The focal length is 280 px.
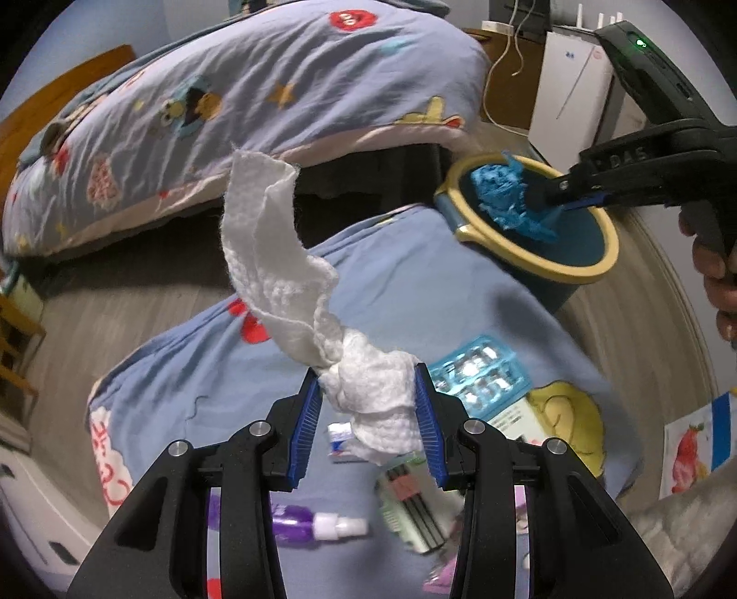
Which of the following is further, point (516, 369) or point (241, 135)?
point (241, 135)

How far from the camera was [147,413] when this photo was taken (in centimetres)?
20.7

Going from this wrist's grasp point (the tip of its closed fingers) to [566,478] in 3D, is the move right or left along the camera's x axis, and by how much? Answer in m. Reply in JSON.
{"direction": "right", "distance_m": 0.049}

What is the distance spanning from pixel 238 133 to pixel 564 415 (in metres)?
0.57

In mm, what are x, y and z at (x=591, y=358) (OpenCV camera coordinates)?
(466, 112, 450)

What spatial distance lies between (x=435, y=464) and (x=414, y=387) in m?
0.04

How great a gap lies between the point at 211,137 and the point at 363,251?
0.36m

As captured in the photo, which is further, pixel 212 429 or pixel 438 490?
pixel 212 429

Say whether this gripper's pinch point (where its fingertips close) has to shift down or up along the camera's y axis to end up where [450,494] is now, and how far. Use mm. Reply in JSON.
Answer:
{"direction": "down", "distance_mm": 97}

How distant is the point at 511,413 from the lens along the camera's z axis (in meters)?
0.19

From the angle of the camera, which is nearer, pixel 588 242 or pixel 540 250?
pixel 588 242

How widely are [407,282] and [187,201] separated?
0.46m

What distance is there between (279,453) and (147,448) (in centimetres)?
25.0

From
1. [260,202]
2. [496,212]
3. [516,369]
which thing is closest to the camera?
[260,202]

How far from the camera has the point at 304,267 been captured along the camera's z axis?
0.10m

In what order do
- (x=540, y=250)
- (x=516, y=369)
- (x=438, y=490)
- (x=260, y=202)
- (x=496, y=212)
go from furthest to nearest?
1. (x=540, y=250)
2. (x=516, y=369)
3. (x=496, y=212)
4. (x=438, y=490)
5. (x=260, y=202)

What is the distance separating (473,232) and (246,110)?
397mm

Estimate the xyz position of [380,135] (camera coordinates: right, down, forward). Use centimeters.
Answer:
(1.4, -20.6, 30.3)

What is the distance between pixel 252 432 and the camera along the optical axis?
6.9 centimetres

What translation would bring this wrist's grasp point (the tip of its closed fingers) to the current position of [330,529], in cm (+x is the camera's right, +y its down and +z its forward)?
(-2.6, 12.1, 1.9)

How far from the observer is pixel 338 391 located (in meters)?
0.10

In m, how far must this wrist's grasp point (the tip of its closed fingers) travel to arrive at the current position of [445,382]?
0.10

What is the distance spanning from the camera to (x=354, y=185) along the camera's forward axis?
49.1 centimetres

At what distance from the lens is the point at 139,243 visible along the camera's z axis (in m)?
0.72

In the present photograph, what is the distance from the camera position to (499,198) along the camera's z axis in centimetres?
17.5

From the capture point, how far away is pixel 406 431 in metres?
0.10

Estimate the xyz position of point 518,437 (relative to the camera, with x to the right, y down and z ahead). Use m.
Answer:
(0.113, 0.100, 0.175)
